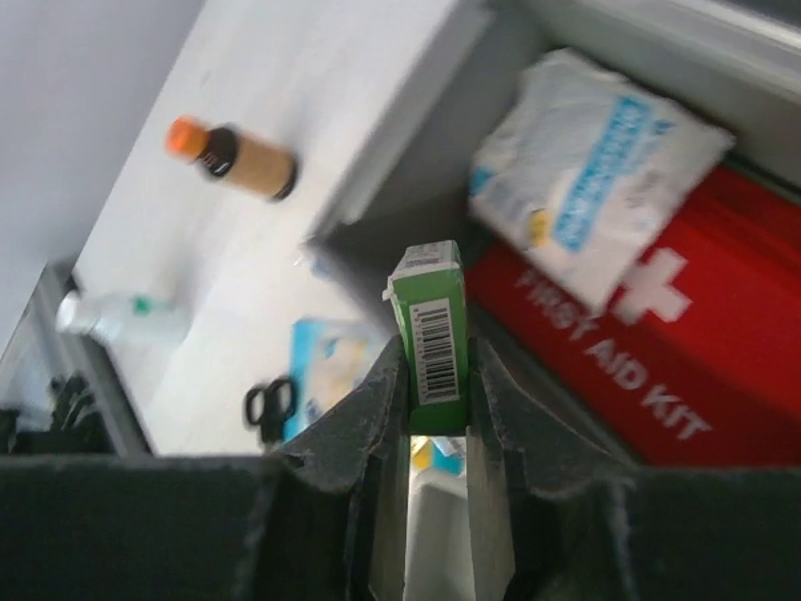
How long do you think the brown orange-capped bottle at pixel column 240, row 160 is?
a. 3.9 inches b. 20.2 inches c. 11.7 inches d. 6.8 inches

a

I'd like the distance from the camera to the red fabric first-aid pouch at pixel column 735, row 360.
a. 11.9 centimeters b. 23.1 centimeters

b

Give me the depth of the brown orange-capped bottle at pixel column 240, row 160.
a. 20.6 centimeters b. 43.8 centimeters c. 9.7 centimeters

b

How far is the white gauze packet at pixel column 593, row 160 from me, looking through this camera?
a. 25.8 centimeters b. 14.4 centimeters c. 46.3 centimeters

a

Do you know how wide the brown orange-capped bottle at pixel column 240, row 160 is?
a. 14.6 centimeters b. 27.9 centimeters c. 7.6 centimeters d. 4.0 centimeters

d

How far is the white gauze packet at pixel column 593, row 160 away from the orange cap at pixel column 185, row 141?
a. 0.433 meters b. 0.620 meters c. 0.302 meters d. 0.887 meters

c

